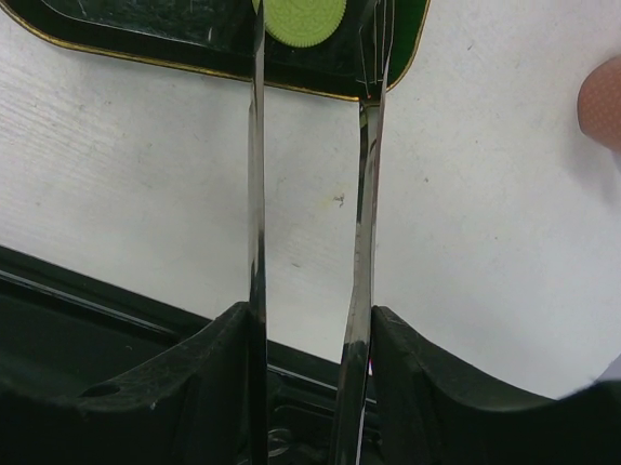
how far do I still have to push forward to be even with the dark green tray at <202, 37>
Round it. Around 5 inches to go.
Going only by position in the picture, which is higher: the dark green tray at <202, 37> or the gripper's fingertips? The dark green tray at <202, 37> is higher in the picture.
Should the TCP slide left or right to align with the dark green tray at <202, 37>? That's left.
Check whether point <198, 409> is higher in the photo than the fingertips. No.
